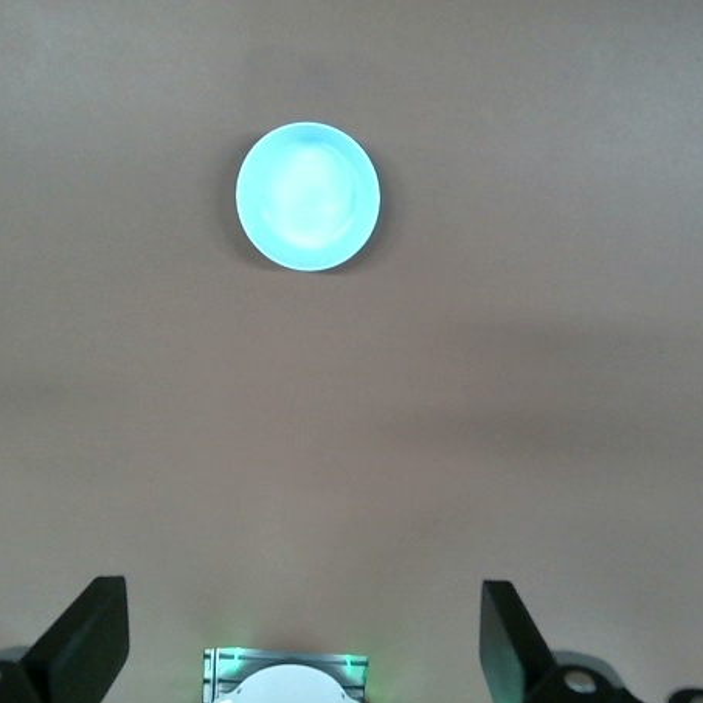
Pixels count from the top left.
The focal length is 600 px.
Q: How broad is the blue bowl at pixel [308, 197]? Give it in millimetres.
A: 122 millimetres
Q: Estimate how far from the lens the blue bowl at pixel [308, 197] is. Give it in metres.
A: 0.536 metres
